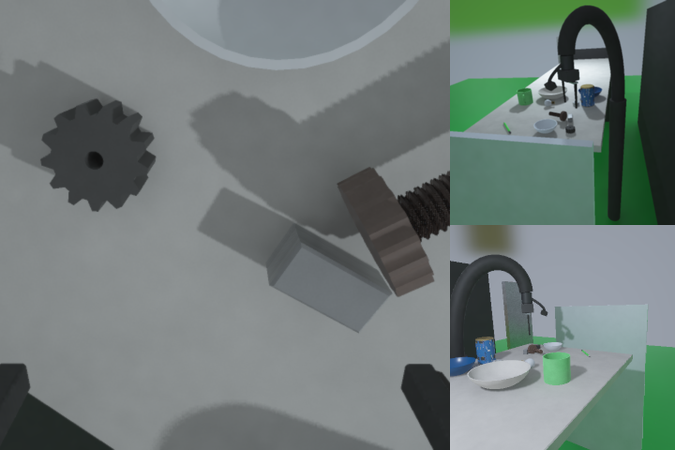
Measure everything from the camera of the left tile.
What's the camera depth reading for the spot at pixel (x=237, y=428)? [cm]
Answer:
24.4 centimetres
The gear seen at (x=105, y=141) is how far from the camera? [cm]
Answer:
16.7 centimetres
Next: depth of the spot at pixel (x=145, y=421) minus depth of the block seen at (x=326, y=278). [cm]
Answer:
6.0 centimetres
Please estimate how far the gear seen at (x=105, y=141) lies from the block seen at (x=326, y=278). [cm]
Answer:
10.1 centimetres
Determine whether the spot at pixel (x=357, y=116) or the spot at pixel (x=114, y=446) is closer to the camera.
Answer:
The spot at pixel (x=357, y=116)
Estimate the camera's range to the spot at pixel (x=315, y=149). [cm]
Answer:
18.7 centimetres
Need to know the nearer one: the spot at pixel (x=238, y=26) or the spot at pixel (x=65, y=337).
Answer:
The spot at pixel (x=238, y=26)
